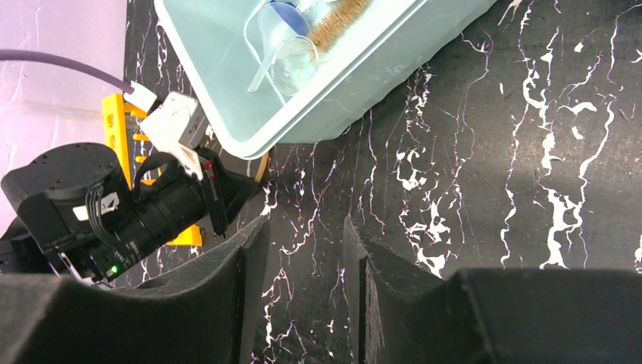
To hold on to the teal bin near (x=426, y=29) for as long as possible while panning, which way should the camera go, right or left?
right
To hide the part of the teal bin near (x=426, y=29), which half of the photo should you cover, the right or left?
right
